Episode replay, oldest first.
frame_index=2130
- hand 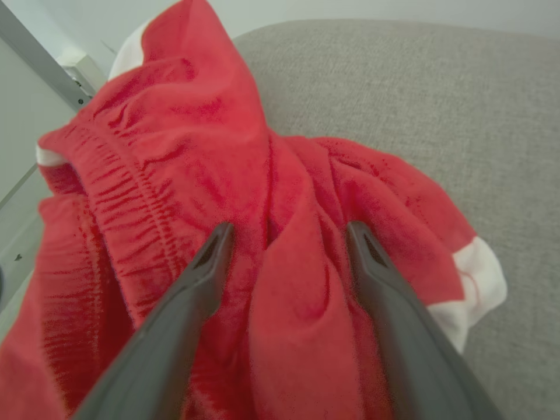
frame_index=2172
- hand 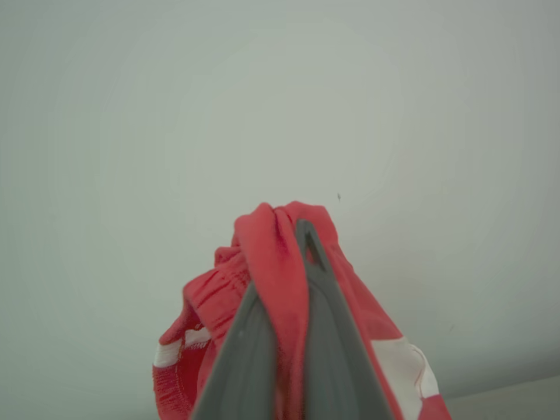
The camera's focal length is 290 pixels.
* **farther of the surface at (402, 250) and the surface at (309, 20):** the surface at (402, 250)
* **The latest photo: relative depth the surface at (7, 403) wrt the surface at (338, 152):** 5.8 cm
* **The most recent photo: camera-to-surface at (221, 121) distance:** 35.6 cm
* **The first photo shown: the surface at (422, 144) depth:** 12.5 cm
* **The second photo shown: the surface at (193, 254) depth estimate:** 39.1 cm
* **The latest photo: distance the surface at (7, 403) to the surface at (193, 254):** 41.0 cm
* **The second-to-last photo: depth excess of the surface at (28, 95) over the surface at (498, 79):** 41.8 cm
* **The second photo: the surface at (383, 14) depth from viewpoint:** 34.4 cm
